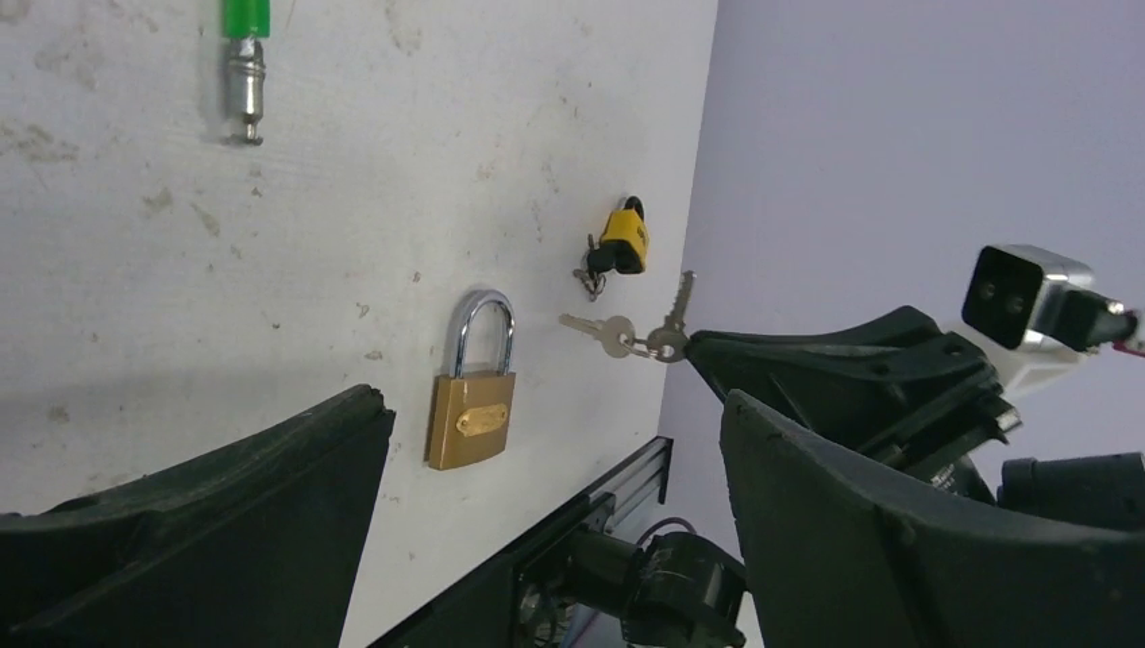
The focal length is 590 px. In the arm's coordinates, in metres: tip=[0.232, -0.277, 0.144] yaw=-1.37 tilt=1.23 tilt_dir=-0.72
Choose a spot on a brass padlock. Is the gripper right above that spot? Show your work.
Brass padlock: pixel (470, 394)
Going straight down, the gripper lands at: (216, 334)
Gap right in the image ≈ 0.129 m
Gap up in the image ≈ -0.068 m
Image right, in the arm's axes = (cos(yaw), sin(yaw)) = (cos(-1.37), sin(-1.37)) = (0.199, -0.980)
Image up, in the arm's axes = (-sin(yaw), cos(yaw)) = (0.980, 0.199)
Move = gap right × image right + gap up × image up = 0.129 × (0.199, -0.980) + (-0.068) × (0.980, 0.199) = (-0.041, -0.140) m
New position = tip + move = (0.232, -0.277) + (-0.041, -0.140) = (0.191, -0.417) m
Distance to move = √((-0.041)² + (-0.140)²) = 0.146 m
Lined up (within 0.02 m)? 0.146 ≥ 0.02, so no
